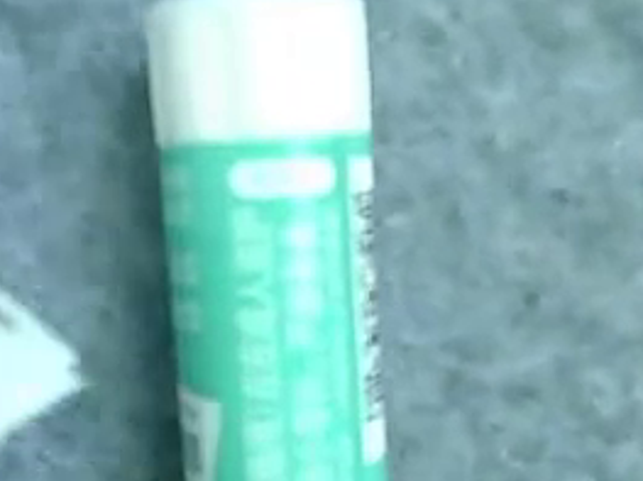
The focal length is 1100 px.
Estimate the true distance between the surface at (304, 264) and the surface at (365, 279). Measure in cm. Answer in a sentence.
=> distance from the surface at (304, 264) to the surface at (365, 279) is roughly 0.8 cm
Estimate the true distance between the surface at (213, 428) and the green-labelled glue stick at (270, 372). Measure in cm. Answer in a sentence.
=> distance from the surface at (213, 428) to the green-labelled glue stick at (270, 372) is roughly 0.8 cm
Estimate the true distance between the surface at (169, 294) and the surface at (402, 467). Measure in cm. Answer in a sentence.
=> distance from the surface at (169, 294) to the surface at (402, 467) is roughly 3.1 cm
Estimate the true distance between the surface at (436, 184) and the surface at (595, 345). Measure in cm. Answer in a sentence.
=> distance from the surface at (436, 184) to the surface at (595, 345) is roughly 2.4 cm
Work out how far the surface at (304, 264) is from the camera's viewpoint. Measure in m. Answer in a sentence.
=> In camera coordinates, the surface at (304, 264) has a depth of 0.099 m.
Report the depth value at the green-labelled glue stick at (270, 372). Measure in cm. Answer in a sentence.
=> In camera coordinates, the green-labelled glue stick at (270, 372) has a depth of 10.0 cm.
